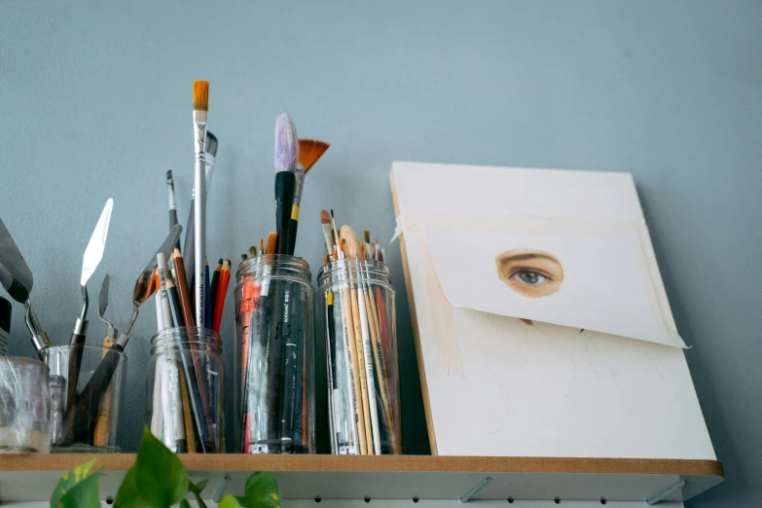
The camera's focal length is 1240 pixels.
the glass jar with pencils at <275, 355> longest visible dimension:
14.8 centimetres
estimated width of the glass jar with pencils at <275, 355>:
5.6 centimetres
